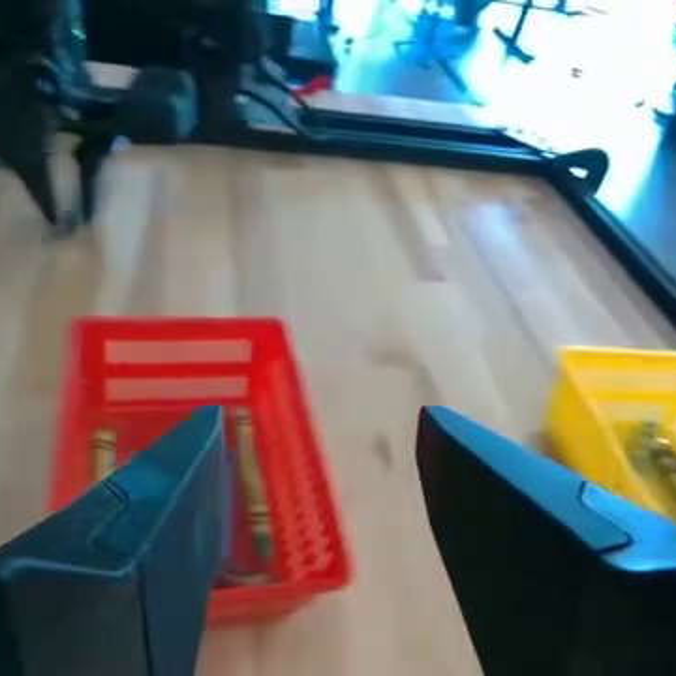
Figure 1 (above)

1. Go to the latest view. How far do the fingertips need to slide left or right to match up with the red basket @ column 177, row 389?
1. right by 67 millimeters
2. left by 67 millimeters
2. left by 67 millimeters
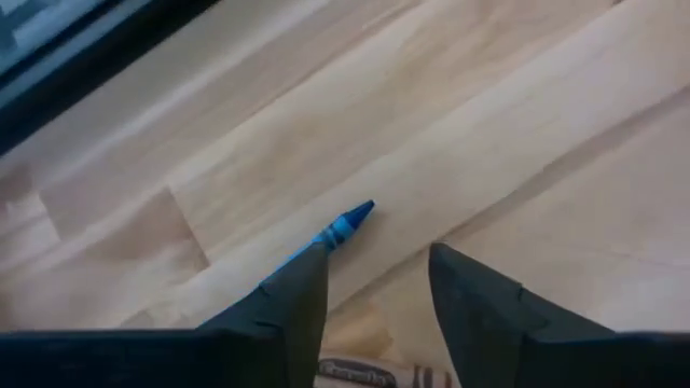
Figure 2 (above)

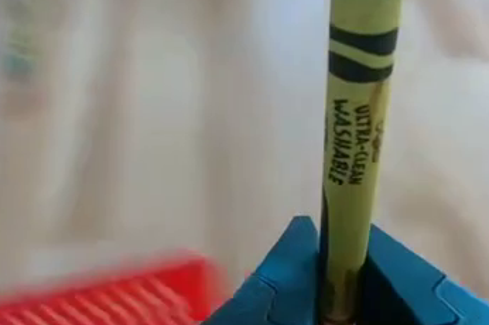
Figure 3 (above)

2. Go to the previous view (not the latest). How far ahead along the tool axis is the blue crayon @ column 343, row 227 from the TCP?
21 millimeters.
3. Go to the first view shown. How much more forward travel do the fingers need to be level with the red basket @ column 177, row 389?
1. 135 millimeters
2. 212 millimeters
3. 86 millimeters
2. 212 millimeters
